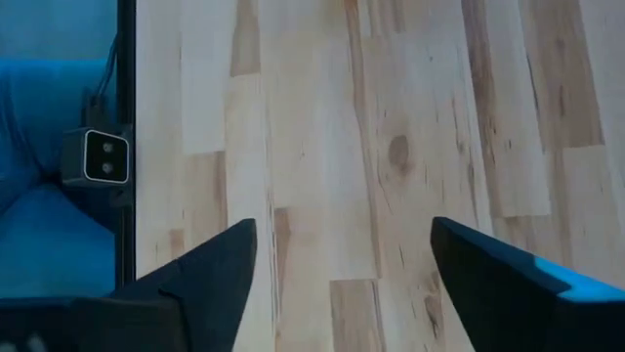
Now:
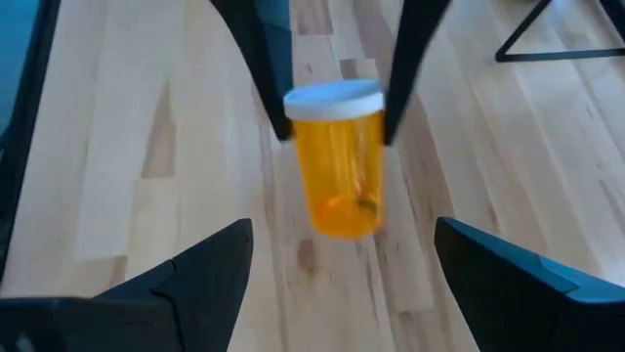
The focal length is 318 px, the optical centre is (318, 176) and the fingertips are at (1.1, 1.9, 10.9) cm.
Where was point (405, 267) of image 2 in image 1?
[519, 168]
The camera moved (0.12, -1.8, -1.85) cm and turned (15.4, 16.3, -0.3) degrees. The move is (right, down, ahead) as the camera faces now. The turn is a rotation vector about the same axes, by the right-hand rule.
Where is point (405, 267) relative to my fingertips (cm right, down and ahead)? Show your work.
In image 1: (519, 168)
Lens distortion: small
Corrected for the turn = (519, 168) rotated by (-15.4, -16.3, 0.3) degrees = (412, 252)
Shift in y = 252 - 267 = -15 px
Pixels from centre = 252 - 176 = 76 px
Depth = (focal length * move down - pixels from centre * move ahead) / shift = (318 * (-1.8) - 76 * (-1.85)) / (-15) = (-572.4 - (-140.6)) / (-15) = -431.8 / (-15) = 28.8 cm
Right of the camera = (x - centre x) * depth / focal length = (405 - 318) * 28.8 / 318 = 7.9 cm
Down from the camera = (y - centre y) * depth / focal length = (267 - 176) * 28.8 / 318 = 8.2 cm
Offset = (right, down, depth) - fingertips = (7.9, 8.2, 28.8) - (1.1, 1.9, 10.9) = (6.8, 6.3, 17.9) cm
Between the fingers? no
